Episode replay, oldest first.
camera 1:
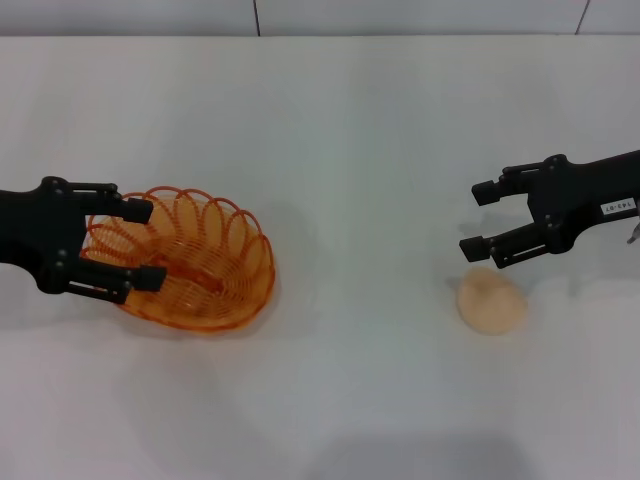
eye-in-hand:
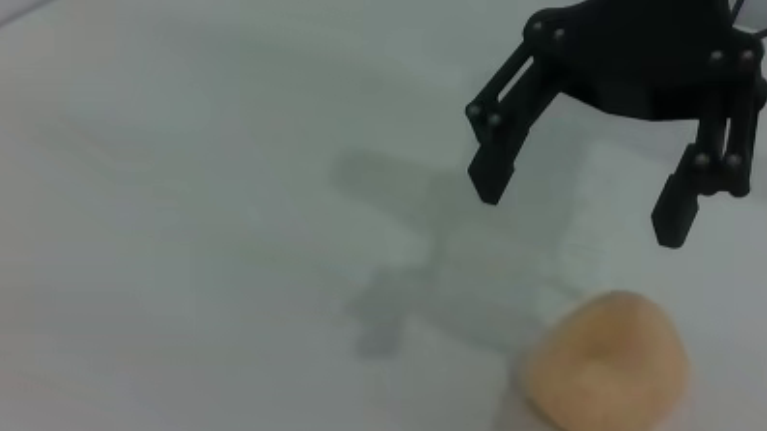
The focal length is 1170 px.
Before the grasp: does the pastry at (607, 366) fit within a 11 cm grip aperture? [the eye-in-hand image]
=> yes
